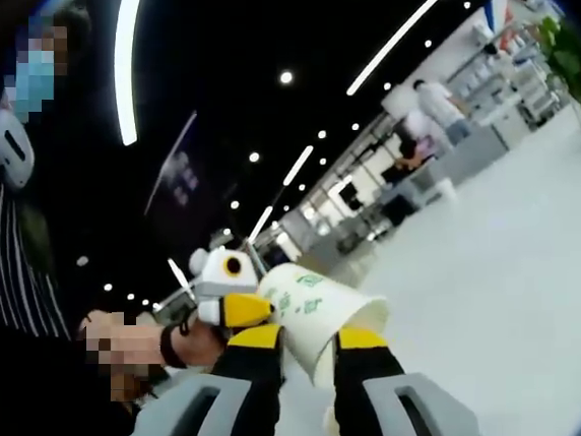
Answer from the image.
In camera coordinates, the spot at (450, 203) has a depth of 756 mm.
The distance between the camera and the spot at (292, 254) comes out to 5529 mm.
The camera depth at the spot at (361, 238) is 5166 mm.
When the spot at (150, 349) and the spot at (364, 260) are compared by camera distance, the farther is the spot at (364, 260).
The camera is separated from the spot at (339, 317) by 102 mm.
